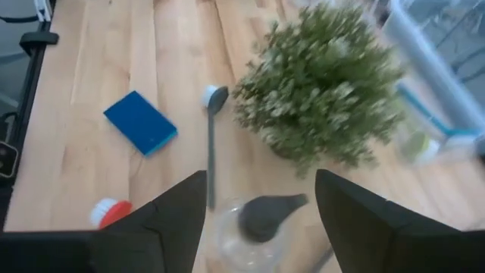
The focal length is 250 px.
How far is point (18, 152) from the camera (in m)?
0.343
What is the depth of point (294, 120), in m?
0.230
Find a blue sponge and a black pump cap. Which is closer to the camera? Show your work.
Blue sponge: pixel (144, 125), depth ≈ 37.7 cm
Black pump cap: pixel (267, 211), depth ≈ 15.8 cm
Compare the depths: 15.8 < 37.7
Answer: black pump cap
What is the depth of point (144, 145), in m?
0.362
